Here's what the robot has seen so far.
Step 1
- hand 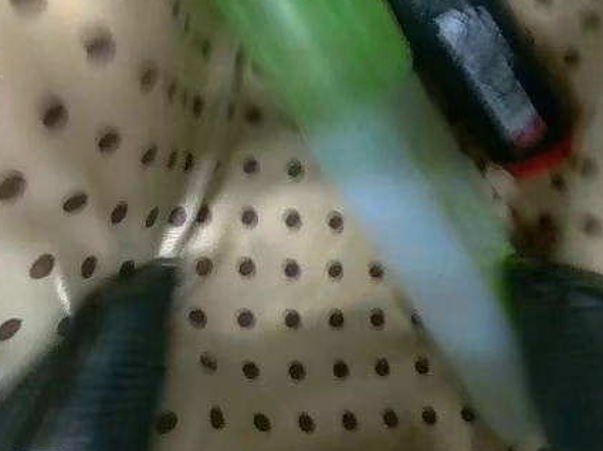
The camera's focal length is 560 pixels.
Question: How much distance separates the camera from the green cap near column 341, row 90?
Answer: Maybe 3.8 inches.

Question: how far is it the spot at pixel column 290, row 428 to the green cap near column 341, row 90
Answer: 2.6 inches or so.

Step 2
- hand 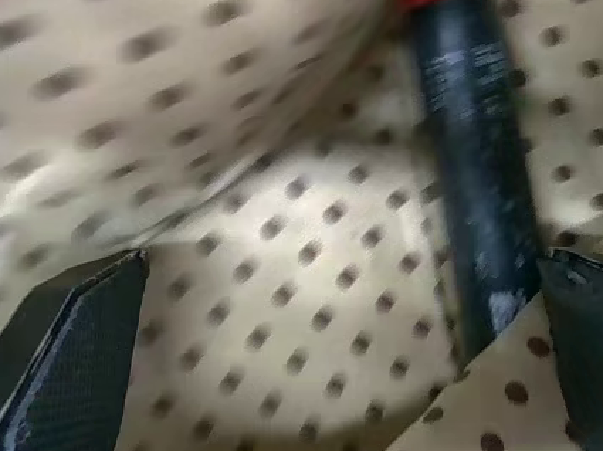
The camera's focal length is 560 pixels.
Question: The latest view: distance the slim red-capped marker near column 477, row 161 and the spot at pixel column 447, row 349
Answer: The distance is about 1.5 inches.

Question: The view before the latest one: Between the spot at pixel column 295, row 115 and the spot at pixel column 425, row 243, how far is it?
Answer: Best guess: 1.3 inches.

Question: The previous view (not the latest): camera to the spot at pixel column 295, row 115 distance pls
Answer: The spot at pixel column 295, row 115 sits about 4.1 inches away.

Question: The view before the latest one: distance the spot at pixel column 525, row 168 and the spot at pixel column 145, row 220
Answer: Roughly 2.9 inches in a straight line.

